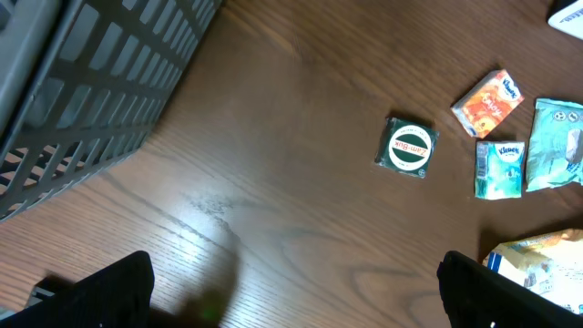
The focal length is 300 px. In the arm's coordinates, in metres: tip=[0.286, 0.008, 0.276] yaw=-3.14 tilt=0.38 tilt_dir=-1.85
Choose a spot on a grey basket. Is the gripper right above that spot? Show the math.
Grey basket: at (116, 56)
Spot straight below the gripper: (267, 171)
Offset right in the image ≈ -0.093 m
Offset up in the image ≈ 0.089 m
Image right, in the arm's axes = (cos(yaw), sin(yaw)) = (cos(-3.14), sin(-3.14)) = (-1.000, -0.002)
Image up, in the arm's axes = (-sin(yaw), cos(yaw)) = (0.002, -1.000)
Move = offset right * image right + offset up * image up = -0.093 * (-1.000, -0.002) + 0.089 * (0.002, -1.000) = (0.093, -0.089) m
New position = tip + move = (0.286, 0.008) + (0.093, -0.089) = (0.379, -0.081) m
Distance to move = sqrt(0.093^2 + (-0.089)^2) = 0.129 m
Lined up (within 0.02 m)? 0.129 >= 0.02, so no
